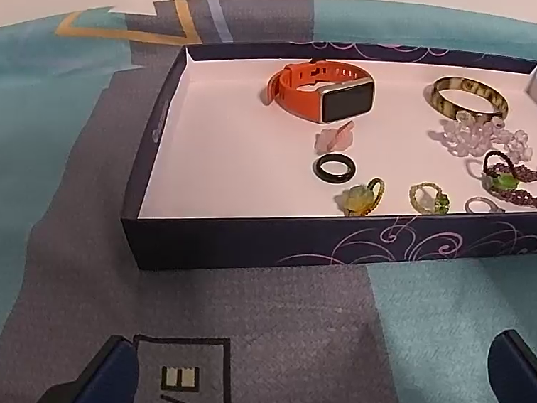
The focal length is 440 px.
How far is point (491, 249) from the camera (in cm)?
20.1
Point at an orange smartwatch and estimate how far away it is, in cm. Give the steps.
Pixel: (349, 97)
Opposite edges: (268, 83), (373, 98)
Apparent size = √((373 − 268)² + (98 − 83)²) = 106 px
True size ≈ 7.1 cm
Distance from the camera = focal length × true size ÷ apparent size = 440 × 7.1 ÷ 106 = 29.5 cm
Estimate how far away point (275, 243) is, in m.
0.183
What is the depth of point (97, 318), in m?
0.166
